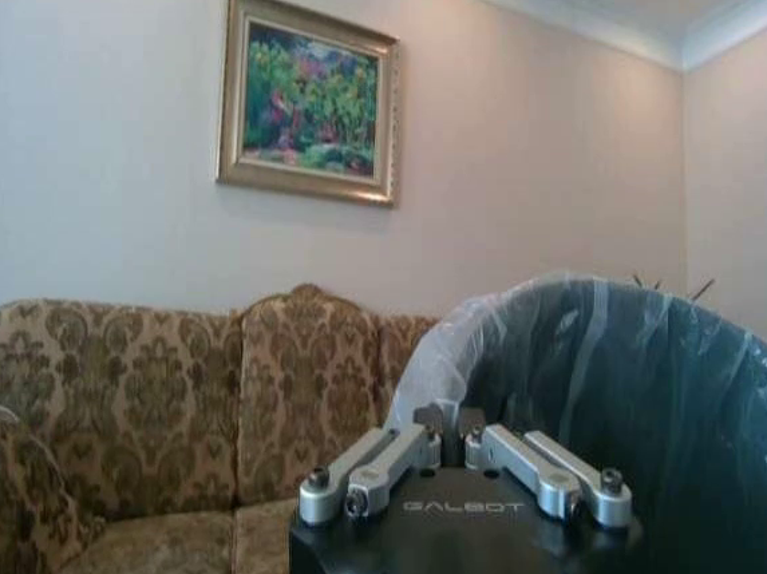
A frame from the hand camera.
Prompt: distance from camera to the framed painting?
Response: 2.00 meters

Prompt: will need to grip the framed painting, how wide is it
Response: 0.80 meters

